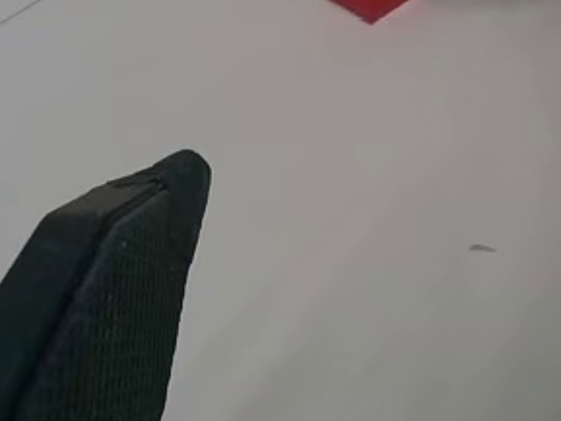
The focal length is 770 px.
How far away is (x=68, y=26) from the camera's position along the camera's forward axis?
319mm

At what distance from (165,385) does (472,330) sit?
12.1 centimetres

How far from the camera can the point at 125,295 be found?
0.263 ft

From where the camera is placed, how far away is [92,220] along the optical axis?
81mm

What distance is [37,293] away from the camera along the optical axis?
0.238ft

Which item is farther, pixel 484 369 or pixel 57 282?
pixel 484 369

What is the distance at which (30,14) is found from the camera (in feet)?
1.081

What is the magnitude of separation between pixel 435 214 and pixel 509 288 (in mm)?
33

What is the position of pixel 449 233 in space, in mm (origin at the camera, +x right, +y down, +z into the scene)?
(48, 7, 218)

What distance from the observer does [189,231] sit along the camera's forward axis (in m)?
0.101

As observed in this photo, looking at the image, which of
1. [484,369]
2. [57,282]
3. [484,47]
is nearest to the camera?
[57,282]

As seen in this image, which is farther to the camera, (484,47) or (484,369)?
(484,47)

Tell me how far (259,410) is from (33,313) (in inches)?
5.13

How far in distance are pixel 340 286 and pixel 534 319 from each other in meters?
0.053

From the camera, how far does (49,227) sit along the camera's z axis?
0.081 meters

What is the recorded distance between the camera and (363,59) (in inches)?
10.82

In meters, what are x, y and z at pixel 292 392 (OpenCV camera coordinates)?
(0.003, 0.044, 0.195)

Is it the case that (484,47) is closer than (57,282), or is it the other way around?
(57,282)

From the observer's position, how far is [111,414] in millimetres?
78

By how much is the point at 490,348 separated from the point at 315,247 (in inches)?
2.30

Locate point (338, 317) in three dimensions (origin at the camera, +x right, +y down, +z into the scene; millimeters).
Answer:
(16, 28, 208)

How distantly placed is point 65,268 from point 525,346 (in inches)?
5.63

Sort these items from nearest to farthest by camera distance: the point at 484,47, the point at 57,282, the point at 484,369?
the point at 57,282 < the point at 484,369 < the point at 484,47
